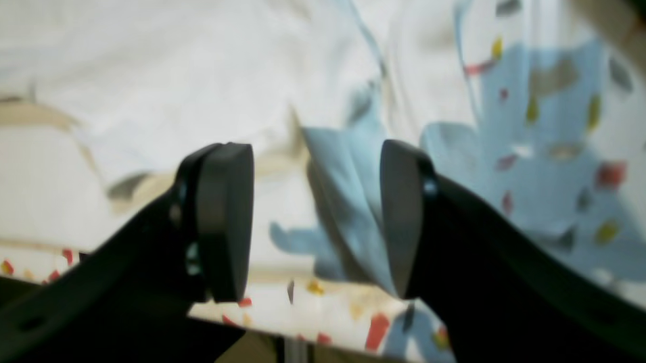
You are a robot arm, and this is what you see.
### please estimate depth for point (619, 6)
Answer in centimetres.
Somewhere near 17.1 cm.

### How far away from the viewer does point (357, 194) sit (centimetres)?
20.3 cm.

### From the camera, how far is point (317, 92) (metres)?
It's about 0.205 m away.

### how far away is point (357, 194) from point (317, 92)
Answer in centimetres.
I get 6.1 cm.

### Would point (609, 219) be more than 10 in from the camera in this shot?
no

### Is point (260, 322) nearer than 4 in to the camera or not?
no

